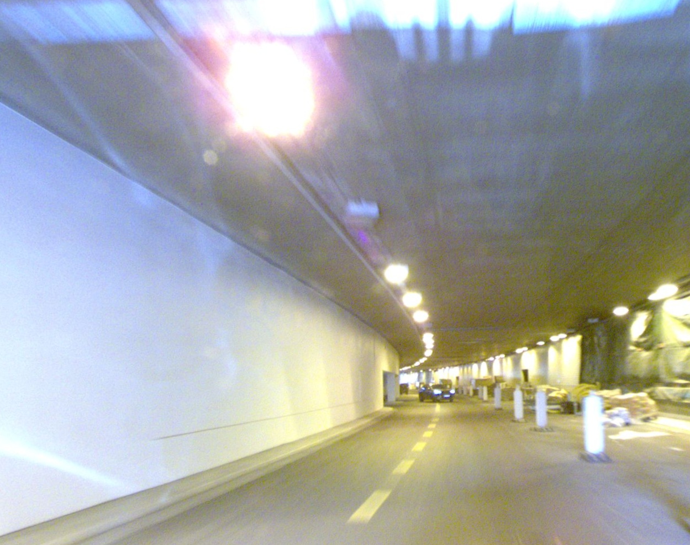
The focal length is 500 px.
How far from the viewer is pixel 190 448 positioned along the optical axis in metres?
8.68

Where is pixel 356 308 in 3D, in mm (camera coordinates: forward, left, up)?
(18749, -457, -1275)

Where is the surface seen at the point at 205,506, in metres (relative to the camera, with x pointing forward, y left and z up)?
(7.29, 1.99, -3.32)

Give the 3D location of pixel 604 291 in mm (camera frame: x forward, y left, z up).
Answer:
(15087, -8248, -399)

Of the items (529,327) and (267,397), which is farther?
(529,327)

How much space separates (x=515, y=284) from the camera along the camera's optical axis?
46.1 feet

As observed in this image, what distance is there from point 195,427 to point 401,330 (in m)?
18.5

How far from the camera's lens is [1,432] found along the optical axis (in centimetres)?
572

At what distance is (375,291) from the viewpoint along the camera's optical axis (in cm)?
1547

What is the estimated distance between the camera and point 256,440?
11.0 metres

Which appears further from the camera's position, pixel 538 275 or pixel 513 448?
pixel 538 275

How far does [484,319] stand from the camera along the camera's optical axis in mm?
22244

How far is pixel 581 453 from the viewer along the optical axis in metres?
9.63

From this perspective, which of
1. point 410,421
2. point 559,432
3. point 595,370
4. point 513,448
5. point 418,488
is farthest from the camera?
point 595,370

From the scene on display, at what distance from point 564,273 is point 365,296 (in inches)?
247

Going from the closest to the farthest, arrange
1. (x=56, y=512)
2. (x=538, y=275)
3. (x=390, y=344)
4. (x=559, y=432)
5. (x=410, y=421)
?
1. (x=56, y=512)
2. (x=538, y=275)
3. (x=559, y=432)
4. (x=410, y=421)
5. (x=390, y=344)

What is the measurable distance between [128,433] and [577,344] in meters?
26.4

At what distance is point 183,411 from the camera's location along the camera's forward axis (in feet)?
28.3

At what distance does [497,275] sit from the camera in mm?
12917

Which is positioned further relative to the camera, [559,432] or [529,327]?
[529,327]

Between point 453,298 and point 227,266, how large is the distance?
8.11m

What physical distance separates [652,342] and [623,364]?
125 inches

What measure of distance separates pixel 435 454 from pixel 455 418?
1110 centimetres
